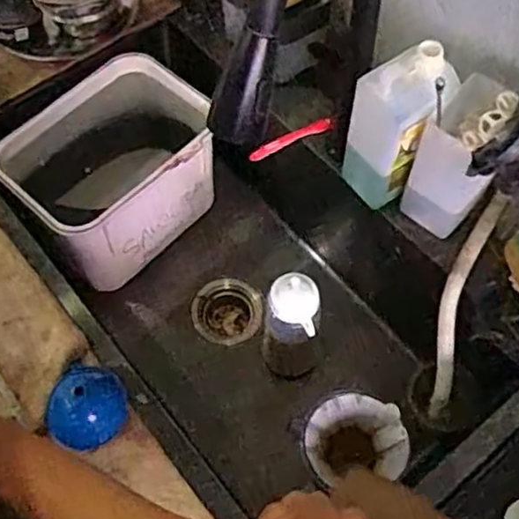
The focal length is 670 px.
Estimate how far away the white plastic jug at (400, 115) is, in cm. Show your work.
Endpoints: (438, 40), (355, 192)
Physical size ≈ 19.6 cm
Size in the image = √((438 − 355)² + (192 − 40)²) = 173 px
Depth = focal length × physical size ÷ size in the image = 670 × 19.6 ÷ 173 = 75.9 cm
